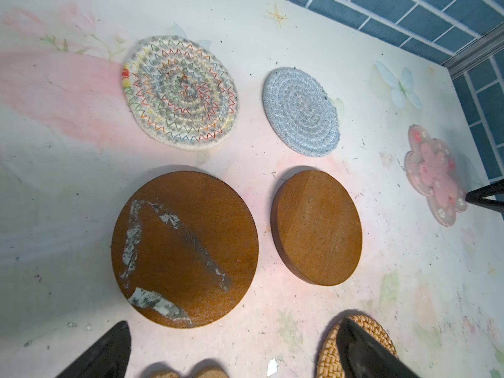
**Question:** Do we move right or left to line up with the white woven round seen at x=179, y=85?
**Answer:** I'd say left.

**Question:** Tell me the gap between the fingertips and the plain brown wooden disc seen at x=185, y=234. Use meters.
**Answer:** Approximately 0.081 m.

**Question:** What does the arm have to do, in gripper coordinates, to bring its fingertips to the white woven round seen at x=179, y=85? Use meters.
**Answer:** Using the gripper's own axes, the move from the fingertips to the white woven round seen at x=179, y=85 is 0.047 m left, 0.091 m up and 0.155 m forward.

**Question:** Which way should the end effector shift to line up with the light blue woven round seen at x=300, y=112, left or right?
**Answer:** Easy: right.

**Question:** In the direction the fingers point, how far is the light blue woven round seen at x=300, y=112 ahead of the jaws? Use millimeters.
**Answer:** Approx. 205 mm.

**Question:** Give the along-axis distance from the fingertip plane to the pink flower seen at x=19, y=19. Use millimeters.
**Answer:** 138 mm.

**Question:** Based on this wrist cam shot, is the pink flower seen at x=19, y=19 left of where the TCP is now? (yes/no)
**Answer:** yes

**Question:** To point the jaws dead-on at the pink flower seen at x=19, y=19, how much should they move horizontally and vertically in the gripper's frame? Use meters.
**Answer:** To line the gripper up with the pink flower seen at x=19, y=19 in its own frame, it should move 0.154 m left and 0.132 m up.

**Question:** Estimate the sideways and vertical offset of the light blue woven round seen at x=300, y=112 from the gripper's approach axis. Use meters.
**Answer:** The gripper should go 0.082 m right and 0.067 m up.

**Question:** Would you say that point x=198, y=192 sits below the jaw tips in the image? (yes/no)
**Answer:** No.

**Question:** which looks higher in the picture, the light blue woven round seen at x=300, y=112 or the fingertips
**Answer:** The light blue woven round seen at x=300, y=112 is higher in the picture.

